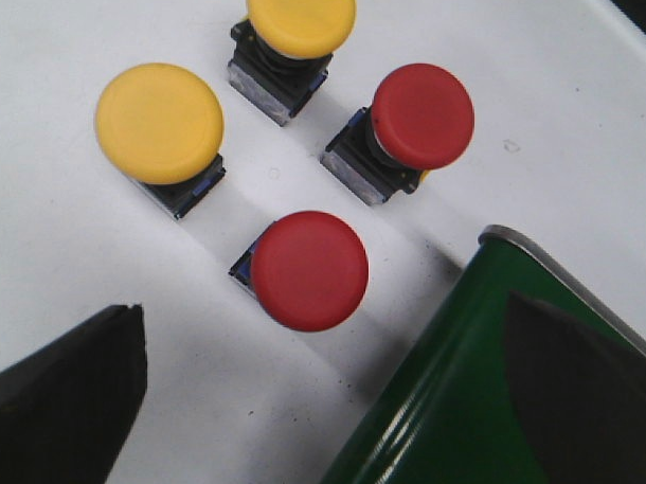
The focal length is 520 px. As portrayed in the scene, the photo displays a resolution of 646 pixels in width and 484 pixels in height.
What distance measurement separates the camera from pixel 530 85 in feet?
0.91

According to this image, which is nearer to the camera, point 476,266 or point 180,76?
point 180,76

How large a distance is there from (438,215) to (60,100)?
0.18 meters

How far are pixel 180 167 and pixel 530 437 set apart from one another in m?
0.12

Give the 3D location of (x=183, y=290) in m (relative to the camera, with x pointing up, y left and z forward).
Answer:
(-0.021, 0.060, 0.226)

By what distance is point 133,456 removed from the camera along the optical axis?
214 millimetres

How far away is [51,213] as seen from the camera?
217mm

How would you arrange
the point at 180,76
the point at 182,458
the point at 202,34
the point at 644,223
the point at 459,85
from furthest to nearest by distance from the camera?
1. the point at 644,223
2. the point at 202,34
3. the point at 182,458
4. the point at 459,85
5. the point at 180,76

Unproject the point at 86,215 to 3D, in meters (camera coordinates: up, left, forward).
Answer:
(0.011, 0.100, 0.220)

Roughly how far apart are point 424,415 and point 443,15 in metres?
0.20

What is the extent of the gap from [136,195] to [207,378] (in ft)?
0.28

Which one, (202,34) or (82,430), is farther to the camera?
(202,34)

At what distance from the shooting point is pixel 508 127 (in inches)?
10.73

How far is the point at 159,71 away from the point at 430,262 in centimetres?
15.2

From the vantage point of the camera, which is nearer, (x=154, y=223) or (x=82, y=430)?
(x=82, y=430)

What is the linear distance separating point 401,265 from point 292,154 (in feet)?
0.24

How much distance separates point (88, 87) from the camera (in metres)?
0.23

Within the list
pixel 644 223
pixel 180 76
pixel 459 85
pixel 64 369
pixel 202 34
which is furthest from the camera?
pixel 644 223

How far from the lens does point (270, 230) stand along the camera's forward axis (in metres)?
0.17

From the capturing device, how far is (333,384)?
23.6 centimetres

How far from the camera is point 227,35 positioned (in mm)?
243

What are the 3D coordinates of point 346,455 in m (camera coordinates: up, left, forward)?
(-0.070, -0.008, 0.174)

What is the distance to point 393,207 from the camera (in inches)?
9.94
